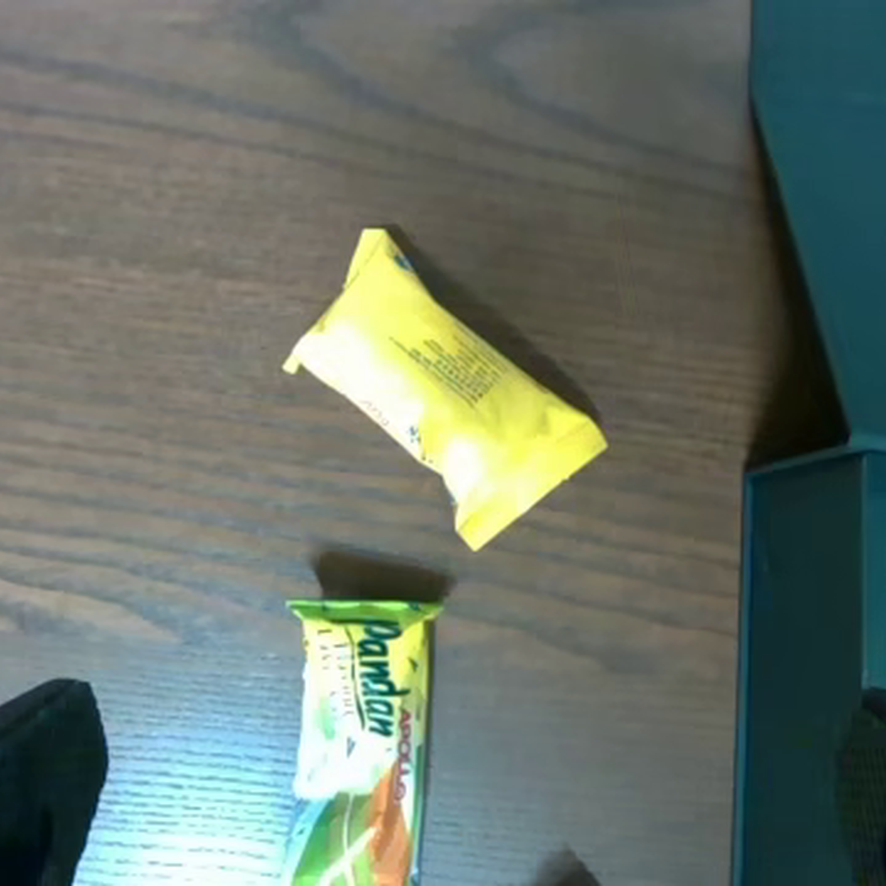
The yellow Apollo packet at x=493, y=431 is positioned to the gripper's right.
The green packet at x=367, y=638 is positioned to the gripper's left.
The yellow Apollo packet at x=493, y=431 lies ahead of the gripper tips, along the gripper axis, by 0.186 meters.
The axial distance from the jaws to the green packet at x=367, y=638 is 0.149 meters.
